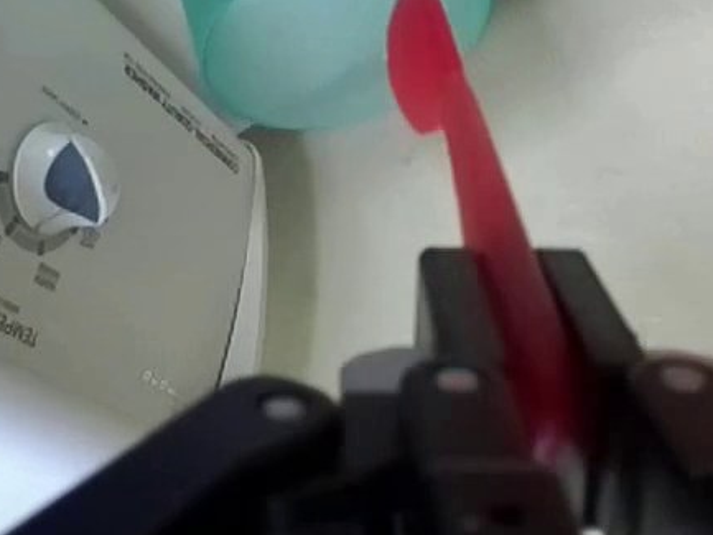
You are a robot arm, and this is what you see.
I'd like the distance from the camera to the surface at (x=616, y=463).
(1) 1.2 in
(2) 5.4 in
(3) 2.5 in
2
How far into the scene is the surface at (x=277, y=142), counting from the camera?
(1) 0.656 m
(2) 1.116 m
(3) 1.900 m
1
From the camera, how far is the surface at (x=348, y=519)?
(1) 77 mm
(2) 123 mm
2
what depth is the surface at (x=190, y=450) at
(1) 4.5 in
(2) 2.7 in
1
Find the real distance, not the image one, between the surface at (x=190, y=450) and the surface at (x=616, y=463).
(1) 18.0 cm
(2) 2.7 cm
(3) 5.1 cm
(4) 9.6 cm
3
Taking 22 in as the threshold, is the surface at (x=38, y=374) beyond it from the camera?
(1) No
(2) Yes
1
